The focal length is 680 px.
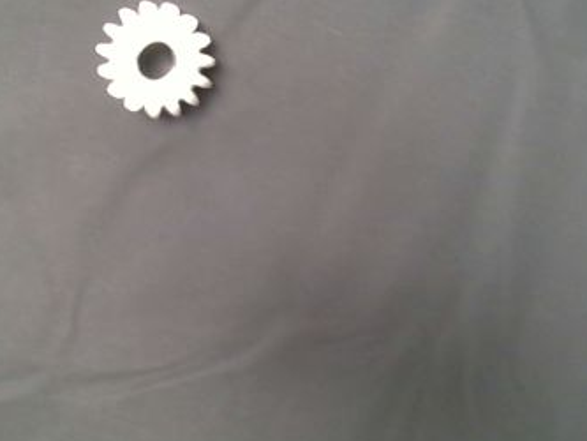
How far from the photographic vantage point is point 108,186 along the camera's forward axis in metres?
0.281

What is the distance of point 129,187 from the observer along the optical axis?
0.282 metres

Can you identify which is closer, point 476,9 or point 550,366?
point 476,9

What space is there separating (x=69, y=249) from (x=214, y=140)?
78 mm

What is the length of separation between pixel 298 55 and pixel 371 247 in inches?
3.40

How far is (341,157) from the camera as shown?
28.6 centimetres

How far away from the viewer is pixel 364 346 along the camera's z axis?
0.305 metres

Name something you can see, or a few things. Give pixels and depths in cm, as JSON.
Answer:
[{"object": "loose gear", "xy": [154, 59], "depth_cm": 26.0}]

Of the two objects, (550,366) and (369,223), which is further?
(550,366)

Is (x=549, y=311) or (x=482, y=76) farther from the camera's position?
(x=549, y=311)

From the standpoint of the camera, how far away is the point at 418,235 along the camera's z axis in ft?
0.971

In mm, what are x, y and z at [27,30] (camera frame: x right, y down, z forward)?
(-106, -75, 264)

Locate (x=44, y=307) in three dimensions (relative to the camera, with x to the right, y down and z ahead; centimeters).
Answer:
(-10.9, 3.8, 29.0)

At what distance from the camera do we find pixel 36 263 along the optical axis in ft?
0.937

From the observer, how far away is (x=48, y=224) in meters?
0.282

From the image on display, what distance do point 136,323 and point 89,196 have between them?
0.060 meters

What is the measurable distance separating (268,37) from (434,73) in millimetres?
69

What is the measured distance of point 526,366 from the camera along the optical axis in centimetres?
31.3
